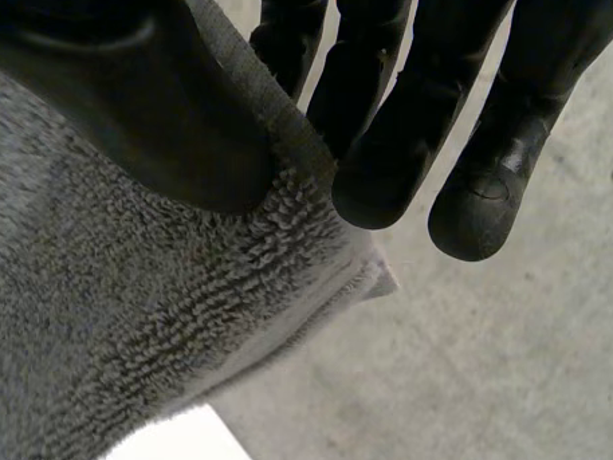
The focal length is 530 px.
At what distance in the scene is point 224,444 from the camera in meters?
0.70

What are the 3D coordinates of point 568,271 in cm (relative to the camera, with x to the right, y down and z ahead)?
(31.7, 5.1, 63.7)

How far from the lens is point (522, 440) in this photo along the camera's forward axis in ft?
2.10

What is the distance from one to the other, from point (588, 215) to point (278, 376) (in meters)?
0.45

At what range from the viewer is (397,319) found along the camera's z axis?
68.6 cm

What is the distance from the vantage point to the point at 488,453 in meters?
0.65

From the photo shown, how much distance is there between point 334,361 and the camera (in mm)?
705

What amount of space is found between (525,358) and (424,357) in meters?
0.12

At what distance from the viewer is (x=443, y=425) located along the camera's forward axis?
666 mm

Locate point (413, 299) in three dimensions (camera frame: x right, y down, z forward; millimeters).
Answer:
(139, 91, 681)

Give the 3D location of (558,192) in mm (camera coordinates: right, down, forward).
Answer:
(306, -45, 643)

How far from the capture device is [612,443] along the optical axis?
61.7 cm

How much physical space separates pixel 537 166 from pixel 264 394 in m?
0.47

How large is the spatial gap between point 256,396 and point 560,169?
494 mm

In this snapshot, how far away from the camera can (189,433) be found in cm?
65.9

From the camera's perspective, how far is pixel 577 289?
63.4cm

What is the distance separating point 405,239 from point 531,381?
0.23 m

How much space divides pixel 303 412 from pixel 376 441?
0.10 m
